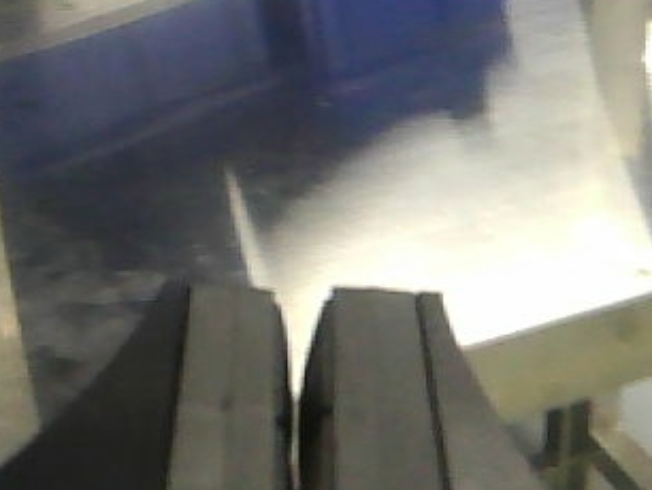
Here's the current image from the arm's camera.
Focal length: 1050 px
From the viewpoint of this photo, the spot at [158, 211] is 41 centimetres away.
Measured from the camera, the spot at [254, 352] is 10 centimetres away.
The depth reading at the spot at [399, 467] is 9 centimetres.
